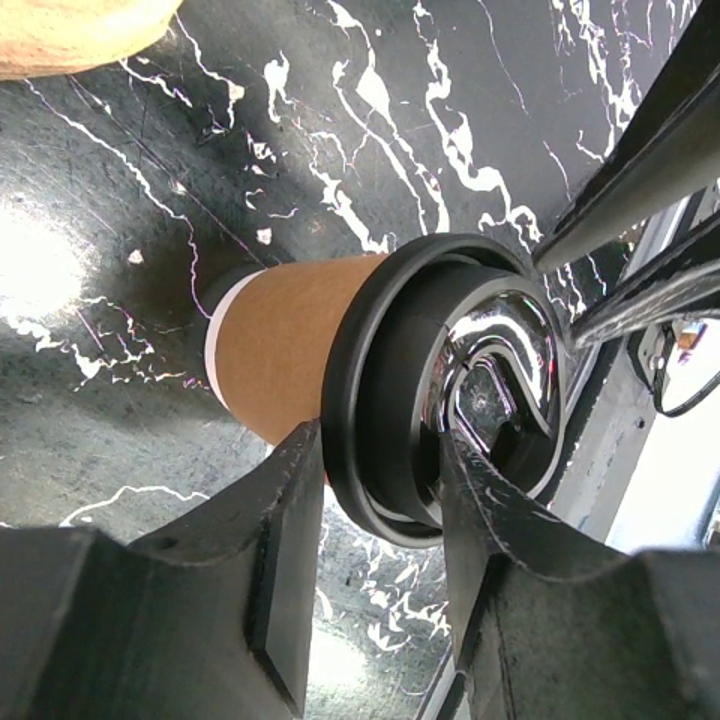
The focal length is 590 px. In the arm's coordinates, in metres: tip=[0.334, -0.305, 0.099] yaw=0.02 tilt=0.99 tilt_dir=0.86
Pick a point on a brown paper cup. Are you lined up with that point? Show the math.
Brown paper cup: at (272, 330)
Going straight down, the gripper lands at: (384, 441)
Error right in the picture ≈ -0.005 m
Error up in the picture ≈ 0.024 m
Picture right, in the arm's axes = (cos(yaw), sin(yaw)) = (cos(0.02), sin(0.02)) = (1.000, 0.020)
Picture up, in the arm's axes = (-sin(yaw), cos(yaw)) = (-0.020, 1.000)
Move = error right × picture right + error up × picture up = -0.005 × (1.000, 0.020) + 0.024 × (-0.020, 1.000) = (-0.005, 0.024) m
New position = tip + move = (0.334, -0.305) + (-0.005, 0.024) = (0.329, -0.281) m
Length of the move = √((-0.005)² + 0.024²) = 0.025 m
Lined up (within 0.02 m)? 0.025 ≥ 0.02, so no
